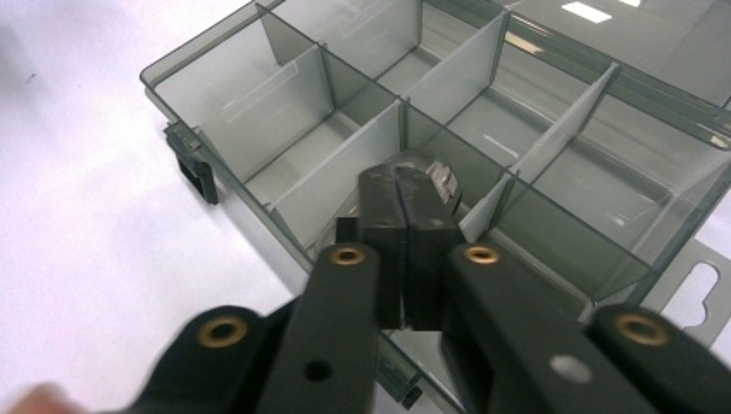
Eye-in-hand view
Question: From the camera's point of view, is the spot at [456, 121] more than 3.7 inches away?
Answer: yes

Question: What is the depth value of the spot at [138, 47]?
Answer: 9.4 inches

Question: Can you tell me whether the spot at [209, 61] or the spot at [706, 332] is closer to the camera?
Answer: the spot at [706, 332]

